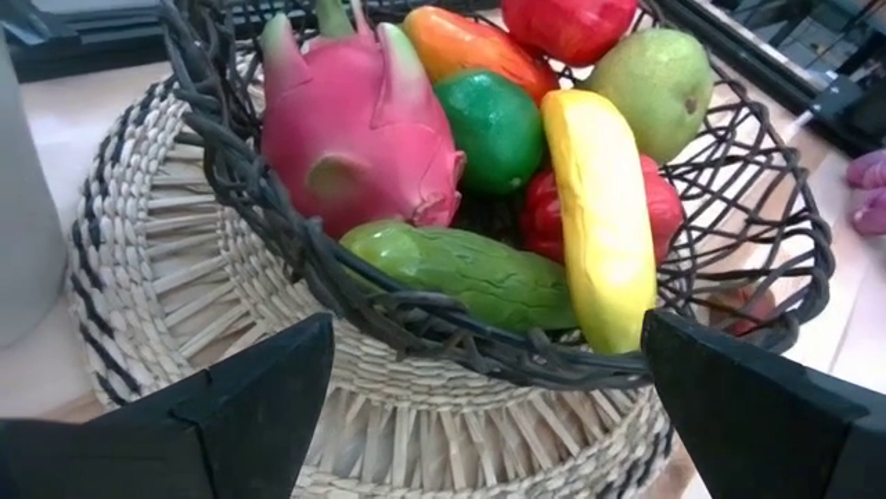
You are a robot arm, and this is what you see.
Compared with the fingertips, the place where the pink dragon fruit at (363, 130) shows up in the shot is higher.
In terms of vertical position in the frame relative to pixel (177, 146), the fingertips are further down.
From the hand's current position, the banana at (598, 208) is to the right.
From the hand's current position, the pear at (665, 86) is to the right.
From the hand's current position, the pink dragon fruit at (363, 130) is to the left.
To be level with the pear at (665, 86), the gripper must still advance 18.0 cm.
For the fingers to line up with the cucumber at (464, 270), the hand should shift 0.4 cm left.
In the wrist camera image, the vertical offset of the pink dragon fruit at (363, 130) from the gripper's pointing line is 4.1 cm up.
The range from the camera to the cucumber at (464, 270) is 16.8 cm.
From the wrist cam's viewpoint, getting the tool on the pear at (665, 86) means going up.
